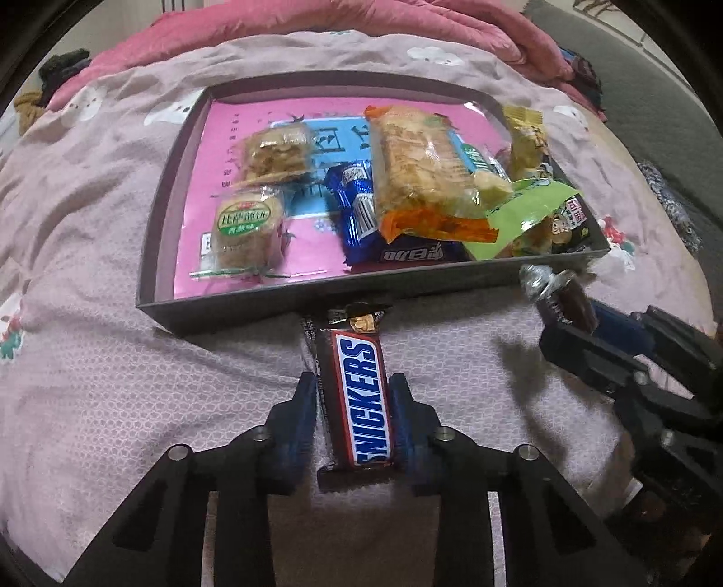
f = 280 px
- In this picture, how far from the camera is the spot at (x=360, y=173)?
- About 13.4 centimeters
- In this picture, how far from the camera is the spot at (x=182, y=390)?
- About 9.6 centimeters
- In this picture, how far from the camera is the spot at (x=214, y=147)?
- About 16.5 centimeters
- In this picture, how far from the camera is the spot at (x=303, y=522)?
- About 8.9 centimeters
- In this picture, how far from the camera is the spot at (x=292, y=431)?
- About 7.9 centimeters
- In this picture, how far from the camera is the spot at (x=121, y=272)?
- About 11.9 centimeters
